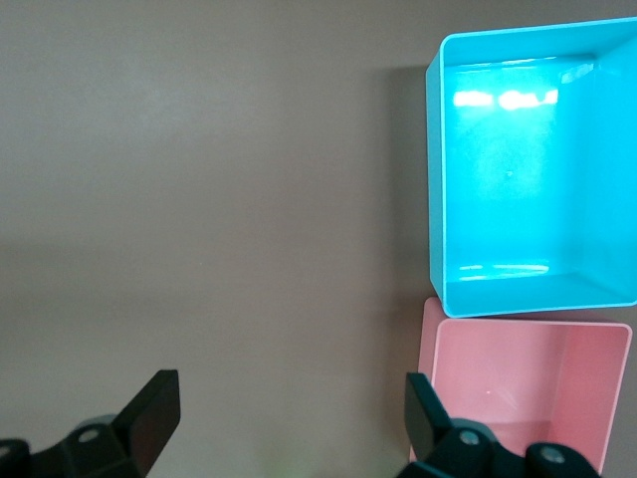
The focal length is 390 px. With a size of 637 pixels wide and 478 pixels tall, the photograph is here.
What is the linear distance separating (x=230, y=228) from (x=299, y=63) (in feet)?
0.70

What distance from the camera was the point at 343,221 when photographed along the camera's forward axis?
1.592ft

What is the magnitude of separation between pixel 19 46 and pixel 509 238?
644 mm

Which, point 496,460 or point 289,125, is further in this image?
point 289,125

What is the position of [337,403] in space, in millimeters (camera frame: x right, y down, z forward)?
(24, 233, 548)

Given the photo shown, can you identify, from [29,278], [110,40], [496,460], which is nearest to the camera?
[496,460]

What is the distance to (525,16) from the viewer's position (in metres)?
0.46

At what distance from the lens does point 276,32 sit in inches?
17.27

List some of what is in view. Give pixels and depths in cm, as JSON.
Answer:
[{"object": "blue bin", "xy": [518, 169], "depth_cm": 48.6}]

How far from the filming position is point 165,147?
0.47m

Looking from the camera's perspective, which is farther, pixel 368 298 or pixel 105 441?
pixel 368 298

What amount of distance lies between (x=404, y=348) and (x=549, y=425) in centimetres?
26.0

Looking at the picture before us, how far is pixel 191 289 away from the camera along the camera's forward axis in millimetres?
510

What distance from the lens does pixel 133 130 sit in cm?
46.4

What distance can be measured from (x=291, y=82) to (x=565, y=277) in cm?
42.7

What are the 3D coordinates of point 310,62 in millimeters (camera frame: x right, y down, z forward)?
(-13, -206, 444)

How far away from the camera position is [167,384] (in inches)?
5.49

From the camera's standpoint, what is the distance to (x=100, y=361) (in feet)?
1.76
